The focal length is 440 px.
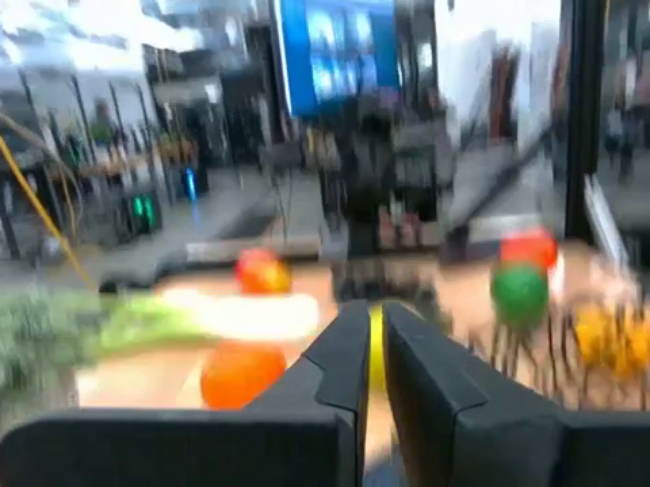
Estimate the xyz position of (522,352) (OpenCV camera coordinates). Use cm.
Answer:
(20.2, 11.2, 44.4)

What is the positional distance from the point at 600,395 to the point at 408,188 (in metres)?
0.34

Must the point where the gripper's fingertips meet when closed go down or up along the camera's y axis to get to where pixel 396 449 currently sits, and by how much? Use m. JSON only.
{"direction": "down", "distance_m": 0.136}

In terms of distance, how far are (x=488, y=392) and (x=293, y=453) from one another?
3.7 cm

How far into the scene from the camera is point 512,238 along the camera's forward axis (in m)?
0.62

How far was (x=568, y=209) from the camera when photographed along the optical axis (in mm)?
727

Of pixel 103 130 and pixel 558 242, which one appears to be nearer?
pixel 558 242

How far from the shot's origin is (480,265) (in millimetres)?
688

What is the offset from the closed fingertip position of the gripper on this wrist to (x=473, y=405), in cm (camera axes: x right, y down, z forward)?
(0.8, 0.2, -5.1)

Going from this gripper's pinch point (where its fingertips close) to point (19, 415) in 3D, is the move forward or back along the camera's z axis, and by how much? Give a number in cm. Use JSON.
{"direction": "forward", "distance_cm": 22.0}

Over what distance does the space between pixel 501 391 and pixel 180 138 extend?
471.6 centimetres

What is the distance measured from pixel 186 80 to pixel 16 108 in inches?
60.78

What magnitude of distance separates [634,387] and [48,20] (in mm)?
5003

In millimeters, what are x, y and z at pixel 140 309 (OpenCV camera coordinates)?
(-240, 85, 572)

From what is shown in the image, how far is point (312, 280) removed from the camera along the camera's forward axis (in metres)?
0.70

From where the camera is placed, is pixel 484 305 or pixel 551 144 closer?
pixel 484 305

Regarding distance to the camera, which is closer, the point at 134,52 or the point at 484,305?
the point at 484,305

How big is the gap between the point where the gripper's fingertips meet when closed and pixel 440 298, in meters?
0.51

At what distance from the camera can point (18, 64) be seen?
12.956 feet

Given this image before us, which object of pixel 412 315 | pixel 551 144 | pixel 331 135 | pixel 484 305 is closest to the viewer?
pixel 412 315

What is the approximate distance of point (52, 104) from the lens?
4.11 metres

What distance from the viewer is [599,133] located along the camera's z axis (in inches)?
27.14

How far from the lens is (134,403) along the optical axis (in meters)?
0.43

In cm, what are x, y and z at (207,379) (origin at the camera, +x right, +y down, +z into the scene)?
(-9.7, 11.3, 36.3)

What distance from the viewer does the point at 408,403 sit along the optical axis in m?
0.08

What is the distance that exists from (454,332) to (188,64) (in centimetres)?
437.5

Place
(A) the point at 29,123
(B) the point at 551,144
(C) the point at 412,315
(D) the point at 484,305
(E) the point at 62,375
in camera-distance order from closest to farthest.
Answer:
(C) the point at 412,315 → (E) the point at 62,375 → (D) the point at 484,305 → (B) the point at 551,144 → (A) the point at 29,123
